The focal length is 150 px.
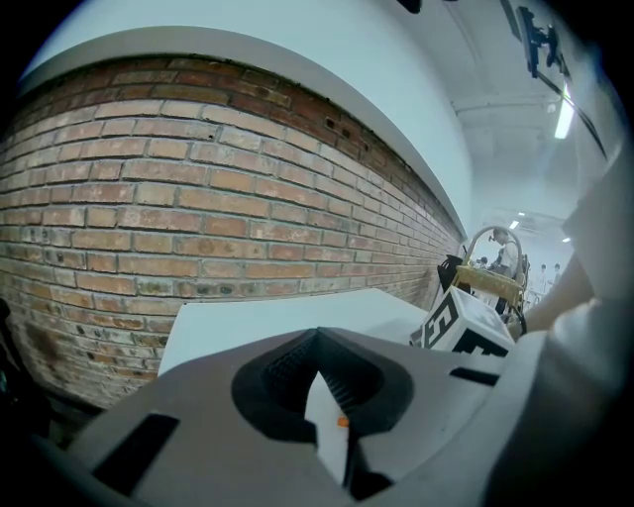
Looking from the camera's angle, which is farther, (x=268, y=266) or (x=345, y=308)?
(x=345, y=308)

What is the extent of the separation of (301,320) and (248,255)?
0.229m

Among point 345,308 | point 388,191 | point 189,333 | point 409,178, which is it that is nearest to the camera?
point 189,333

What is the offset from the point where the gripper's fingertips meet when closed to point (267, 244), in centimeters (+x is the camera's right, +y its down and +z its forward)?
(-14.6, -8.5, 30.9)

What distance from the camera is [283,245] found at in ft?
1.460

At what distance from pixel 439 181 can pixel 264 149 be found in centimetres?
97.8

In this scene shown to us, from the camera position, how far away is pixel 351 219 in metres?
0.569

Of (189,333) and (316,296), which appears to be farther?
(316,296)

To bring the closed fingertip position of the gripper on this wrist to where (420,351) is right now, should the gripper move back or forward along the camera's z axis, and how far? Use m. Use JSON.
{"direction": "back", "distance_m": 0.053}

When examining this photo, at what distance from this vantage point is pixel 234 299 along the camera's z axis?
39.6cm

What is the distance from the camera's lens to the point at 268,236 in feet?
1.363

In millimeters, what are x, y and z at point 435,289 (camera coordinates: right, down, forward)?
(1540, 447, 1607)

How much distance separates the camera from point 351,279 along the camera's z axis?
640 mm

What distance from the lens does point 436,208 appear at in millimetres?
1079

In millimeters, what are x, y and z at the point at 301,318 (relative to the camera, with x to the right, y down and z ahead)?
(-39, 174, 392)

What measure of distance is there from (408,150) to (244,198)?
711mm

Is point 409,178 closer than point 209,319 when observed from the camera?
No

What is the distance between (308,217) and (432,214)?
1169mm

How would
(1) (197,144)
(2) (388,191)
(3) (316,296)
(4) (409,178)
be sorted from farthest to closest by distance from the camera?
(4) (409,178)
(2) (388,191)
(3) (316,296)
(1) (197,144)

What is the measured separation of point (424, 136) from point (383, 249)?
63.5 cm

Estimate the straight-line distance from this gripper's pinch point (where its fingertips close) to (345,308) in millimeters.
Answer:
415

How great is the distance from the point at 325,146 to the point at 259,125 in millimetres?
224

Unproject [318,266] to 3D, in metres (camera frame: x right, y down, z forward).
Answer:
(0.009, 0.042, 0.532)

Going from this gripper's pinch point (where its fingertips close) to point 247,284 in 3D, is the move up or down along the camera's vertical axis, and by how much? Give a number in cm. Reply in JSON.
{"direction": "down", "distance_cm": 3.3}

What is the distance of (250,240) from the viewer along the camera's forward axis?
0.390m

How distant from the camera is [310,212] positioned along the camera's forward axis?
0.469m

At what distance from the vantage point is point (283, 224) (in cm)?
43.2
